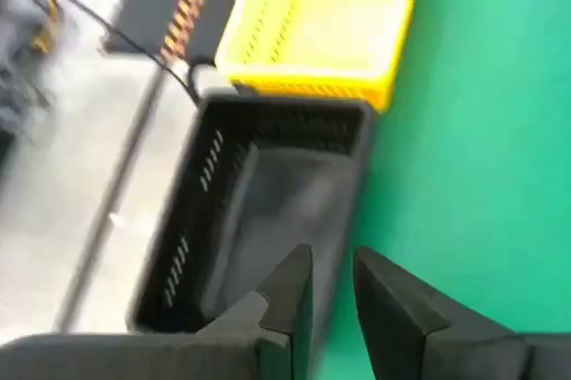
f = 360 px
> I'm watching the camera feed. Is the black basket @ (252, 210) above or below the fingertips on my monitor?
Above
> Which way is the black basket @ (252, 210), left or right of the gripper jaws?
Left
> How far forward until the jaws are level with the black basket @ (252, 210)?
~14.6 cm
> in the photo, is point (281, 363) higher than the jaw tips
No
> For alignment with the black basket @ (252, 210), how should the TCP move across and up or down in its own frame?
Left 4.5 cm, down 4.0 cm
